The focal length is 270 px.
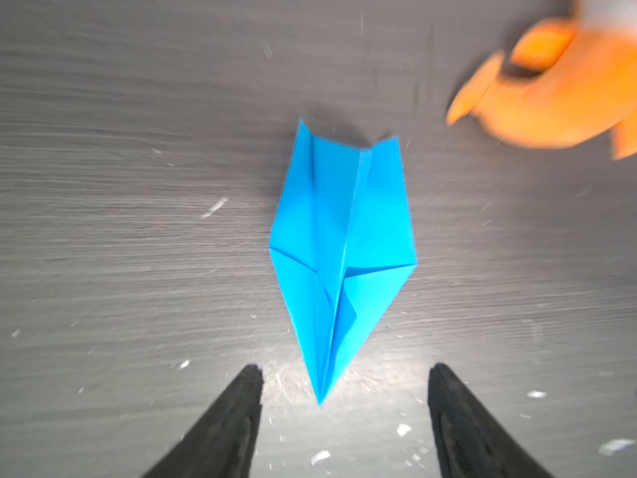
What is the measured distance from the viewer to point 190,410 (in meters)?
0.226

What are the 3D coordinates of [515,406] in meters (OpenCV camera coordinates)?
(0.189, 0.150, 0.245)

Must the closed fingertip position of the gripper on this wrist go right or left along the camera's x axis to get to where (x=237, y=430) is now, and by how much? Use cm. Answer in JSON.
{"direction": "left", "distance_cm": 3.1}

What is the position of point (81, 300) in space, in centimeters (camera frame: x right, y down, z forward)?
(-17.5, 4.2, 21.7)

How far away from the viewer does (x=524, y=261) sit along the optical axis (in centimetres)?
23.8

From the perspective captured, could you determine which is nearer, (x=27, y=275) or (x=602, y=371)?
(x=27, y=275)

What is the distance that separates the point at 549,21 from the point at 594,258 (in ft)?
0.724

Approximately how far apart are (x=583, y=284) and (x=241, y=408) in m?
0.328

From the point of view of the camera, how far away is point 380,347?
0.233 m

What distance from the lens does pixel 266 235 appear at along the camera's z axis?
22.2 cm

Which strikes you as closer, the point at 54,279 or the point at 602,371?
the point at 54,279

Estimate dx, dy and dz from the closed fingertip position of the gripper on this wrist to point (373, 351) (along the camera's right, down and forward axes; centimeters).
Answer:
(4.1, 4.4, 13.7)

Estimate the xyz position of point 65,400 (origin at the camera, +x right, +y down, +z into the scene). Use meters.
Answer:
(-0.186, 0.111, 0.220)

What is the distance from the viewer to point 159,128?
21.3 cm

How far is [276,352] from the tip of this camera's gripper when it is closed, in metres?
0.144

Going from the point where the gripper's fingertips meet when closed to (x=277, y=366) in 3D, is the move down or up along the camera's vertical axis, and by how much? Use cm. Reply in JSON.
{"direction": "down", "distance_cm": 5.0}

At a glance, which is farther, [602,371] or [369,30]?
[602,371]

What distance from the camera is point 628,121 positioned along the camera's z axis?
18.8cm

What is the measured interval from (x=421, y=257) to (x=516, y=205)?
0.343 ft

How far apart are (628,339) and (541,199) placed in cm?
17.1

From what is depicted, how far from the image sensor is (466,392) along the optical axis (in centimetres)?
7.6

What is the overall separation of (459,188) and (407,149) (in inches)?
2.29

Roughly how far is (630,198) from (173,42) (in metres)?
0.443

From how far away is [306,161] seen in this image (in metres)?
0.198

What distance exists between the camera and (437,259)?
0.762 feet
